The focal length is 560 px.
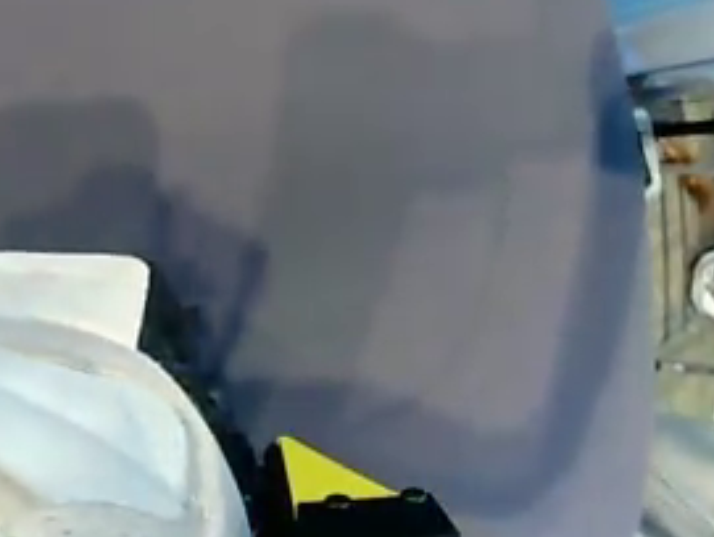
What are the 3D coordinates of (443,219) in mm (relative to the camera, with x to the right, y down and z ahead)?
(75, -40, 474)

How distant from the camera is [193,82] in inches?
14.86

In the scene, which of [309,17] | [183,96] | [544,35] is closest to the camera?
[183,96]

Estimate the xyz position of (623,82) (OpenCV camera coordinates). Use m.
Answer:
(0.309, -0.196, 0.554)

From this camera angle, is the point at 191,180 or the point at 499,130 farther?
the point at 499,130

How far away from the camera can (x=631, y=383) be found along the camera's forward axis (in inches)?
24.16

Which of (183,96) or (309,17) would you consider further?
(309,17)

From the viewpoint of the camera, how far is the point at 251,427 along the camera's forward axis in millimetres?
428

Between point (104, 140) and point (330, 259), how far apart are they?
7.64 inches

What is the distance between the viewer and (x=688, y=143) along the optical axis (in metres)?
1.658

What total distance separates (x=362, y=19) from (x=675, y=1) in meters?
0.606

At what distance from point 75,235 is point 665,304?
6.496 feet

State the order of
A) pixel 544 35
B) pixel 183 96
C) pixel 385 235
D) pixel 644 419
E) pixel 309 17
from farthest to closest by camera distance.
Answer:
pixel 644 419, pixel 544 35, pixel 385 235, pixel 309 17, pixel 183 96

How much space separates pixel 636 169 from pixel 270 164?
0.422 m

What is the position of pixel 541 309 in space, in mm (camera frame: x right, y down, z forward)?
(184, 42, 533)

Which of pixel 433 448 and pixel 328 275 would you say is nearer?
pixel 328 275

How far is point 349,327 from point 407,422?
0.110 meters

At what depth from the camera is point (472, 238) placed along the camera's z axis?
48.8 centimetres

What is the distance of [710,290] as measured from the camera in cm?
181.5

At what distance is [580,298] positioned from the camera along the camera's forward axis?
1.820 ft

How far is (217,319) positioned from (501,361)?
10.81 inches

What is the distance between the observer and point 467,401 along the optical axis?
1.674 feet

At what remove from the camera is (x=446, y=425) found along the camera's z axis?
0.505m
